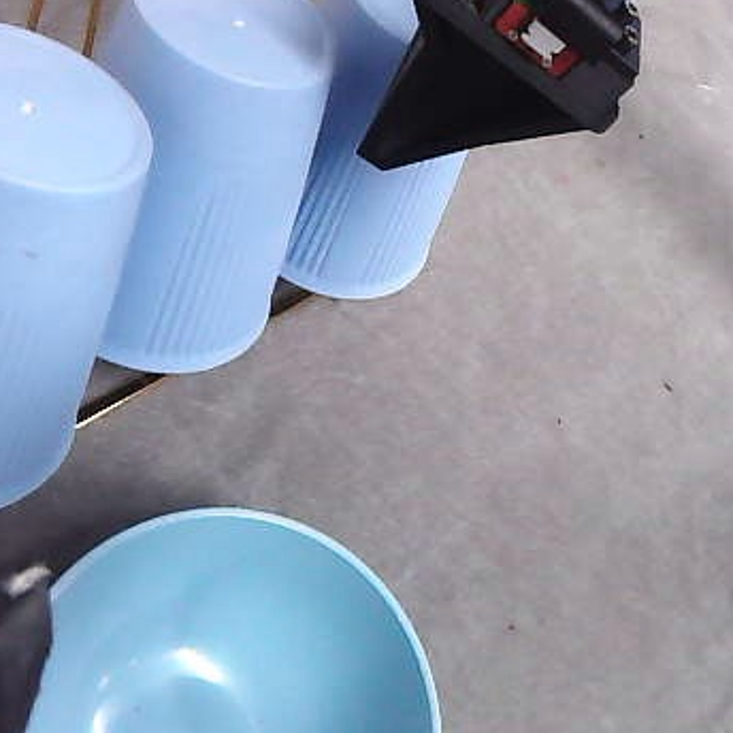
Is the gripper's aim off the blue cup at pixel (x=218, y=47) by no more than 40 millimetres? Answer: no
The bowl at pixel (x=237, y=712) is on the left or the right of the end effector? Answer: left
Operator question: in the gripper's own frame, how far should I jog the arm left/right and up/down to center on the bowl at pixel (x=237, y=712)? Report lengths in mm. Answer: left 57 millimetres, down 137 millimetres
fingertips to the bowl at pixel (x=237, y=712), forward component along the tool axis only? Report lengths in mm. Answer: 140 millimetres
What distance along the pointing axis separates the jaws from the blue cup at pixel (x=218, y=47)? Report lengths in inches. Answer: 6.3 inches
